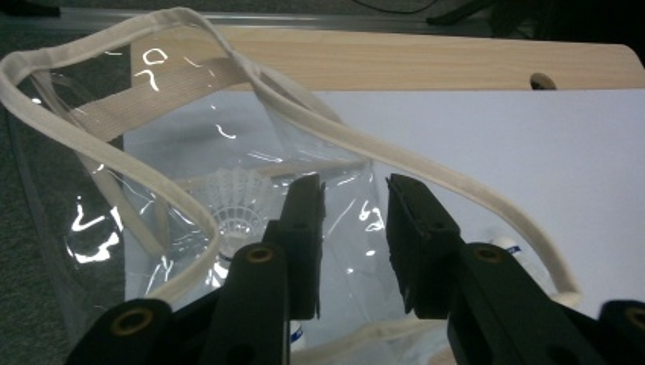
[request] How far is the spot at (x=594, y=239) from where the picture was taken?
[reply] 394 mm
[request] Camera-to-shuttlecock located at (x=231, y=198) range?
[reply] 293 mm
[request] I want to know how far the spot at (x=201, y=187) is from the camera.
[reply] 288 mm
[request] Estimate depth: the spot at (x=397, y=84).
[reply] 416 mm
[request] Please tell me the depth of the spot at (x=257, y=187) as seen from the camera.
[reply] 301 mm
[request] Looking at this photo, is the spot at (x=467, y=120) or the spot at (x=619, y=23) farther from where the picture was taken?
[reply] the spot at (x=619, y=23)
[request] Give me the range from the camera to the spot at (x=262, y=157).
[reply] 314 mm
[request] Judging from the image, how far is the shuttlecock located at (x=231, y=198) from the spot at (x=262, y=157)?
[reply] 49 mm
